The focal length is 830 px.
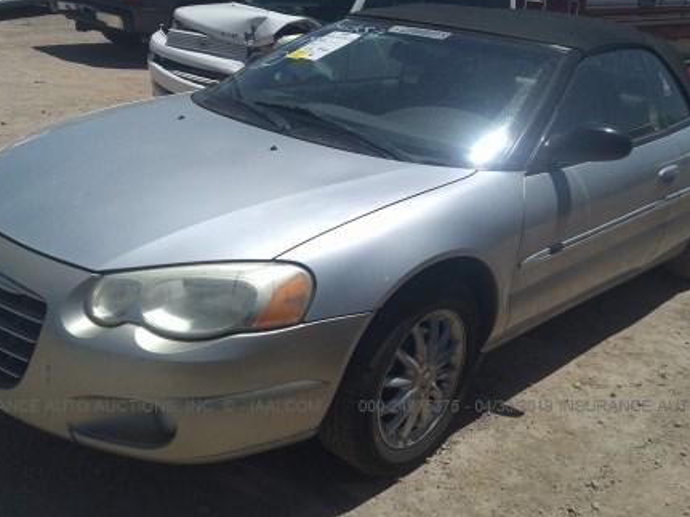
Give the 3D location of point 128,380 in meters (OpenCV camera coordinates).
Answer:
(-0.62, 0.35, 2.41)

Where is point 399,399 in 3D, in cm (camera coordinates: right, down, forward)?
(19, 49, 295)

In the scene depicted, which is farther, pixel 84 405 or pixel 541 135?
pixel 541 135

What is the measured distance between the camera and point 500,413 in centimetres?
353

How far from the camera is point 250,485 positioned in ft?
9.66

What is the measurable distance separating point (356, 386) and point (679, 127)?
2560mm

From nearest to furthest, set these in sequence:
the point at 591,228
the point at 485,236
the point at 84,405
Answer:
the point at 84,405 → the point at 485,236 → the point at 591,228

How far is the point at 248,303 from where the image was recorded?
2.44 meters

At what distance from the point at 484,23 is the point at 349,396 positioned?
2.08m

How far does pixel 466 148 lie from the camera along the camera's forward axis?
3255 millimetres

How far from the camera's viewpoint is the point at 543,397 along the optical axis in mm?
3692

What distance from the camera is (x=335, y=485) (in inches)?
118

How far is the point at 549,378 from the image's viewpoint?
12.7ft

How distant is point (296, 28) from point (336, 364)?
210 inches

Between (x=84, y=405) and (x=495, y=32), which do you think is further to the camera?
(x=495, y=32)

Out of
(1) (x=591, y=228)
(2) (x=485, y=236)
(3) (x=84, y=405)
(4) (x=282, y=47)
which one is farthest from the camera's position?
(4) (x=282, y=47)

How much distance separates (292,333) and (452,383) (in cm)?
95

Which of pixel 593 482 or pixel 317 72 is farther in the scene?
pixel 317 72

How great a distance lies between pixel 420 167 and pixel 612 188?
1.04m

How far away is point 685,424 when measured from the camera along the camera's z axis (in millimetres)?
3604

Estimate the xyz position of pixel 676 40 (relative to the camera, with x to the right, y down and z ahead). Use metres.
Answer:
(4.55, -2.99, 11.26)

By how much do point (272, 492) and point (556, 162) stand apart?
1678 mm

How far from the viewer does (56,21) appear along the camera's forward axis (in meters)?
13.4
